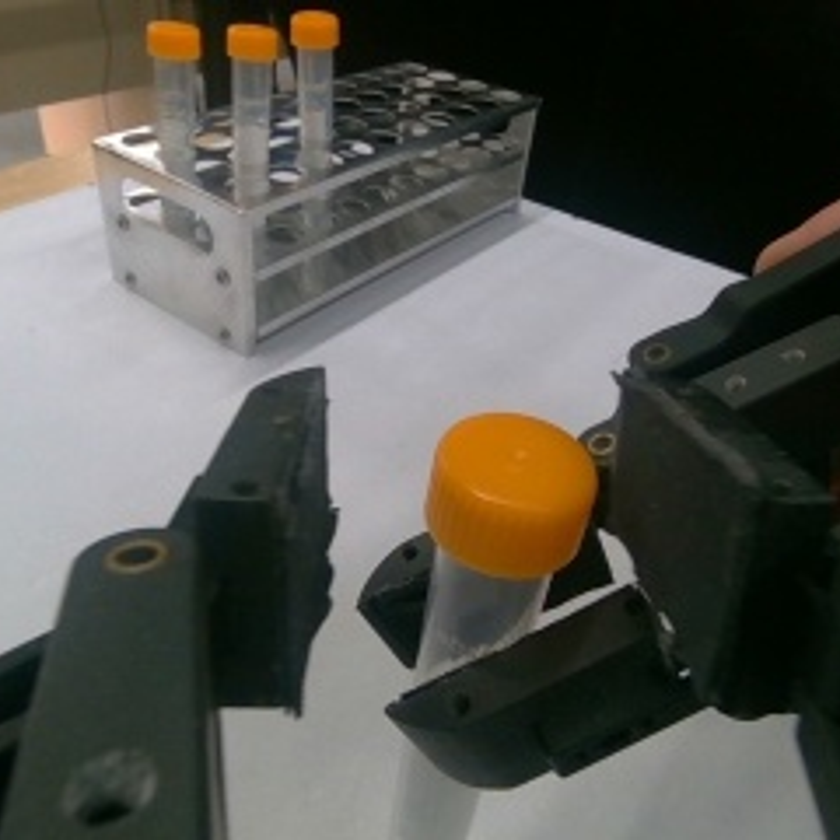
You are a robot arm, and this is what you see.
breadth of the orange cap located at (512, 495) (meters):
0.02
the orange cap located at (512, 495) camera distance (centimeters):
9
